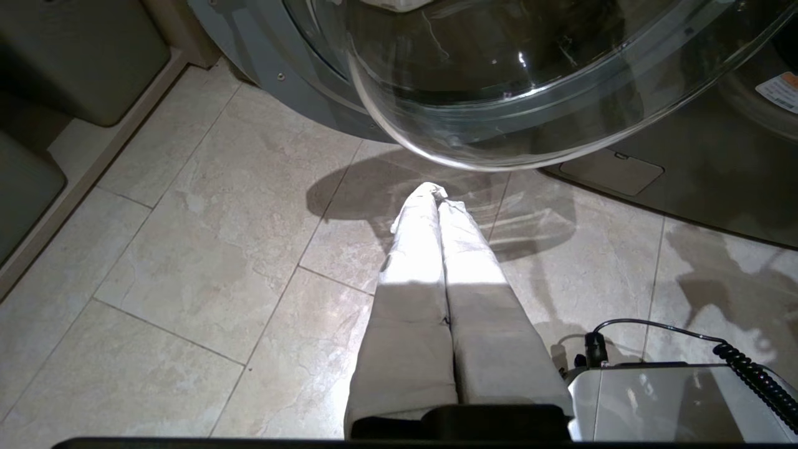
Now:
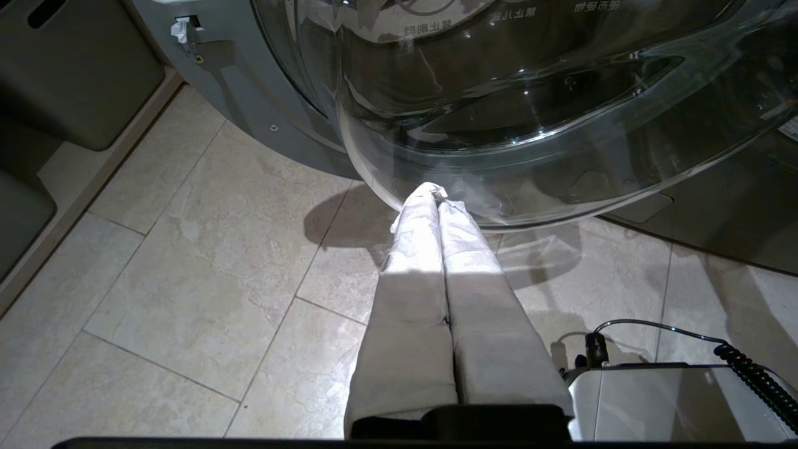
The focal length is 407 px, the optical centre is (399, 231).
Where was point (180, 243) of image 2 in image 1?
[186, 216]
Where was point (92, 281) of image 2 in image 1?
[101, 251]
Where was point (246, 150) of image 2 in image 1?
[250, 128]
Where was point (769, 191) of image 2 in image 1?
[755, 158]
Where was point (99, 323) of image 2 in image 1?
[108, 291]
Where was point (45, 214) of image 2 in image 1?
[56, 188]
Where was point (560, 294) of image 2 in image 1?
[555, 264]
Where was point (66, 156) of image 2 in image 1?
[76, 132]
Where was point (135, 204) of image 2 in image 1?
[143, 179]
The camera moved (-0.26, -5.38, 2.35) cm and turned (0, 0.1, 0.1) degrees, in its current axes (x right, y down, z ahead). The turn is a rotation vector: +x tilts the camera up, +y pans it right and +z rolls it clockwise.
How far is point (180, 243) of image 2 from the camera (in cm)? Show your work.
Same point in image 1: (186, 216)
Lens distortion: small
Corrected for the turn = (186, 216) rotated by (0, -0.1, -0.1) degrees = (185, 216)
Parallax in y = 216 - 243 = -27 px
Pixels from centre = 216 - 231 = -15 px
Depth = (focal length * move down - pixels from centre * move ahead) / parallax = (407 * (-5.38) - (-15) * 2.35) / (-27) = (-2189.66 - (-35.25)) / (-27) = -2154.41 / (-27) = 79.8 cm
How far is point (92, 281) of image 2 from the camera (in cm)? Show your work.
Same point in image 1: (101, 251)
Lens distortion: small
Corrected for the turn = (101, 251) rotated by (0, -0.1, -0.1) degrees = (100, 252)
Parallax in y = 252 - 281 = -29 px
Pixels from centre = 252 - 231 = 21 px
Depth = (focal length * move down - pixels from centre * move ahead) / parallax = (407 * (-5.38) - 21 * 2.35) / (-29) = (-2189.66 - 49.35) / (-29) = -2239.01 / (-29) = 77.2 cm
